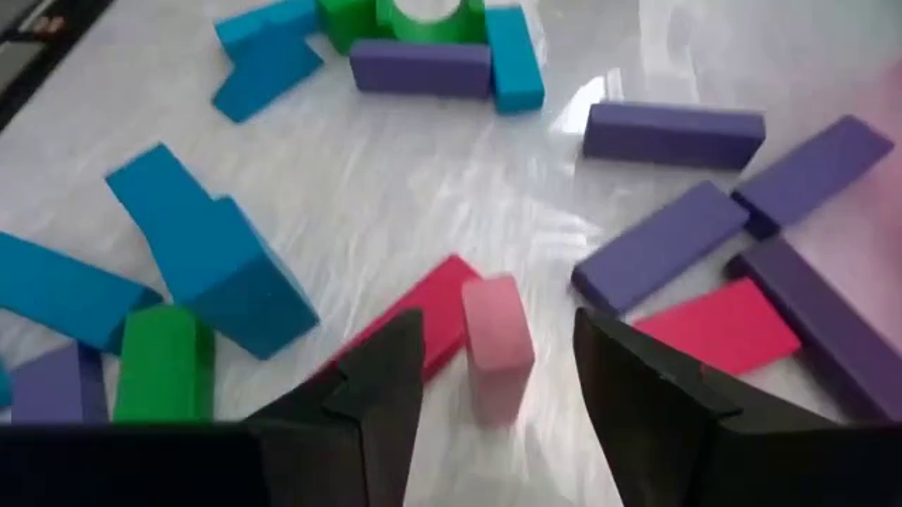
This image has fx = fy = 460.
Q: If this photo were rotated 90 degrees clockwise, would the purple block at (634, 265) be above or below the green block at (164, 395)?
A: Below.
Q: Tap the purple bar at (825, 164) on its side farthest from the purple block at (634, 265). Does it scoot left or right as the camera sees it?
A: Left.
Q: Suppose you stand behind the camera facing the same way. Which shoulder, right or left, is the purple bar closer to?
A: Right.
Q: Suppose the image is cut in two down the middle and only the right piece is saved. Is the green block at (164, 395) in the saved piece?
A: No.
